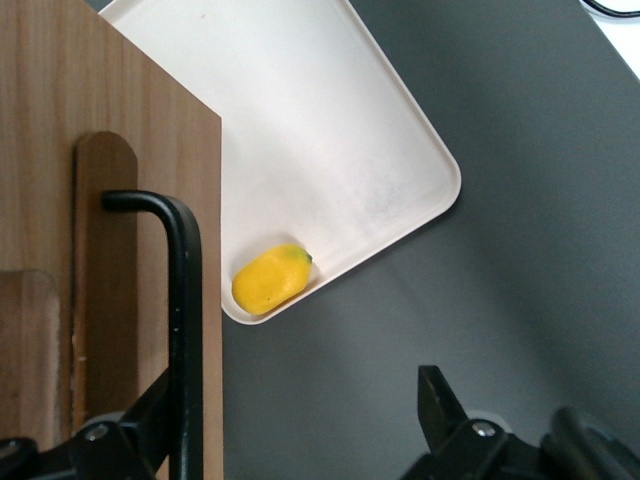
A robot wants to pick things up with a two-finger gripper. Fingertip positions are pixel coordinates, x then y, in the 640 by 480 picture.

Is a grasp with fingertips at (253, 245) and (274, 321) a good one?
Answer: Yes

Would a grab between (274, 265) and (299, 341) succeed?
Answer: No

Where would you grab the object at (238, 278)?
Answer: [[258, 245], [295, 307]]

